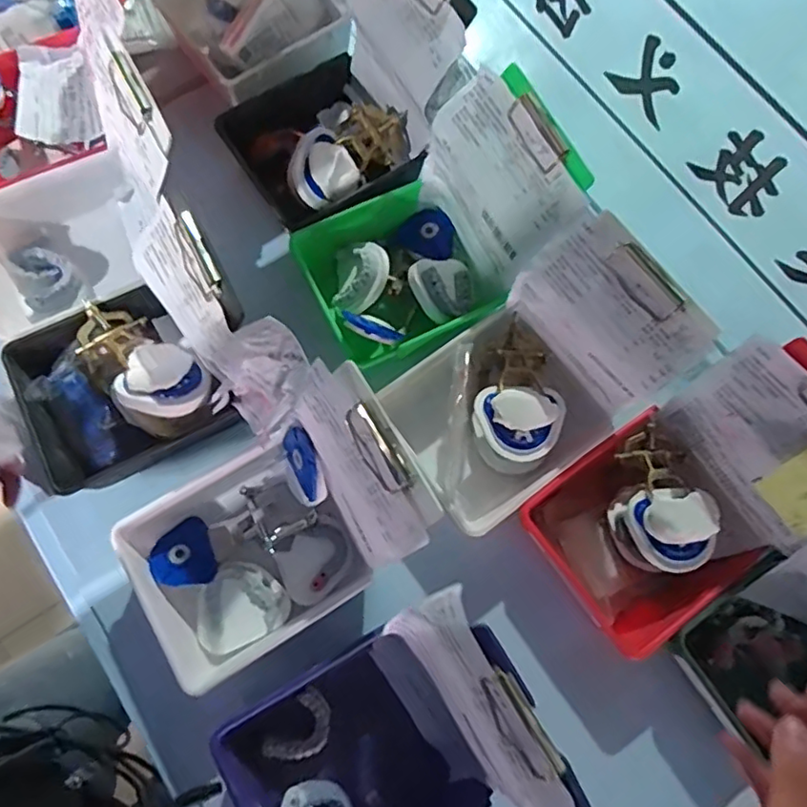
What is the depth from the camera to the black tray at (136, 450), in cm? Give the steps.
Opposite edges: (45, 491), (232, 407)
Actual size across the view ≈ 18.9 cm
Size in pixels = √((232 − 45)² + (491 − 407)²) = 205 px
Focal length ≈ 580 px
Depth = focal length × actual size ÷ size in pixels = 580 × 18.9 ÷ 205 = 53.5 cm
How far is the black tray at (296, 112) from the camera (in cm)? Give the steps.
Opposite edges: (281, 221), (425, 151)
Actual size across the view ≈ 16.8 cm
Size in pixels = √((425 − 281)² + (221 − 151)²) = 160 px
Depth = focal length × actual size ÷ size in pixels = 580 × 16.8 ÷ 160 = 60.9 cm
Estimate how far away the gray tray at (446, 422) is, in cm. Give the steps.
Opposite edges: (420, 478), (563, 364)
Actual size across the view ≈ 17.2 cm
Size in pixels = √((563 − 420)² + (478 − 364)²) = 183 px
Depth = focal length × actual size ÷ size in pixels = 580 × 17.2 ÷ 183 = 54.5 cm
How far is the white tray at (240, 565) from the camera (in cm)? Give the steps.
Opposite edges: (144, 614), (339, 509)
Actual size across the view ≈ 19.3 cm
Size in pixels = √((339 − 144)² + (614 − 509)²) = 221 px
Depth = focal length × actual size ÷ size in pixels = 580 × 19.3 ÷ 221 = 50.7 cm
